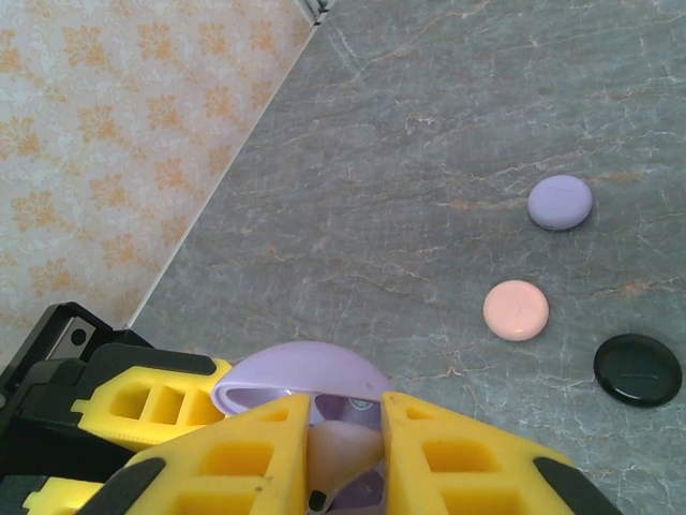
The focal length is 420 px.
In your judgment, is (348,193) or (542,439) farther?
(348,193)

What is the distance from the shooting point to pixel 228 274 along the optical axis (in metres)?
0.544

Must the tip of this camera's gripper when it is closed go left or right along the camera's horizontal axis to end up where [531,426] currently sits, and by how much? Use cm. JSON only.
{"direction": "right", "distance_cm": 13.6}

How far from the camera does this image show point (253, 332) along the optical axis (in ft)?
1.582

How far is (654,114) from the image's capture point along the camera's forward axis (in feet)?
1.180

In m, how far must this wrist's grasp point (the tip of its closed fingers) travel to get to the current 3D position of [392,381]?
0.296

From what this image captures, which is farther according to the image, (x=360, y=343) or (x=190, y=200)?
(x=190, y=200)

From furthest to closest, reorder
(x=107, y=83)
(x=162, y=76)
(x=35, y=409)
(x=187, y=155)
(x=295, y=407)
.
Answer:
(x=187, y=155)
(x=162, y=76)
(x=107, y=83)
(x=35, y=409)
(x=295, y=407)

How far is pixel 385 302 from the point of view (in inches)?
16.25

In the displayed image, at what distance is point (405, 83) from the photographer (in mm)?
531

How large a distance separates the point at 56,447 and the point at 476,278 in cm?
32.5

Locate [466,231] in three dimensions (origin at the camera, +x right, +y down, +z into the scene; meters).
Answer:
(0.115, -0.022, 0.402)

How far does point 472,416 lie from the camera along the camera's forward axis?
331 millimetres

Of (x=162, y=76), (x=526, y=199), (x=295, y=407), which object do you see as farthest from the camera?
(x=162, y=76)

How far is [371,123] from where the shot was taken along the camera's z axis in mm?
530

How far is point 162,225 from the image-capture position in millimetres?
683

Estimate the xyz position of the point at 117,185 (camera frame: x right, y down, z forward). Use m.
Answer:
(-0.339, -0.101, 0.613)

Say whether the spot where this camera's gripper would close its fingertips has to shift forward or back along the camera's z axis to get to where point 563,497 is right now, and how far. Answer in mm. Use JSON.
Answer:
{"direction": "back", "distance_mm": 39}

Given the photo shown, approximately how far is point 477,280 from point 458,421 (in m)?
0.315

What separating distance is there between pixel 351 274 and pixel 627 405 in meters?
0.263

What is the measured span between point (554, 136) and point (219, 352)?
1.408ft

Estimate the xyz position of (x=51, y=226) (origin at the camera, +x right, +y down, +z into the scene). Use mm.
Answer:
(-403, -37, 567)

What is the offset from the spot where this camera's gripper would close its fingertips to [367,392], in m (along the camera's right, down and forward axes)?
(0.004, -0.003, 0.004)

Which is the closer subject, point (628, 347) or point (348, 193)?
point (628, 347)

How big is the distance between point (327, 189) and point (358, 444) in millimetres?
446

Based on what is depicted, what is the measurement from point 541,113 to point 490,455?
425mm

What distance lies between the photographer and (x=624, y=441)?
0.278 meters
